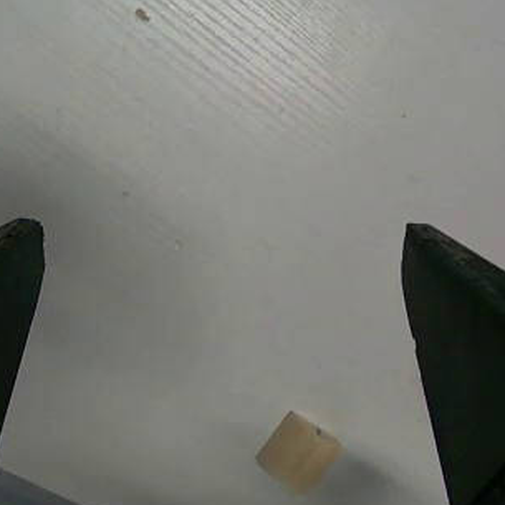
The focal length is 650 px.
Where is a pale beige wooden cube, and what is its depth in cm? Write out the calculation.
Location: (300, 451)
Edge pixels: (280, 479), (318, 427)
Size in the image = √((318 − 280)² + (479 − 427)²) = 64 px
Physical size ≈ 3.4 cm
Depth = focal length × physical size / size in the image = 650 × 3.4 / 64 = 34.5 cm
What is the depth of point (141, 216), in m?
0.30
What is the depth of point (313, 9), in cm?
30.3
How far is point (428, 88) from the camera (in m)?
0.33
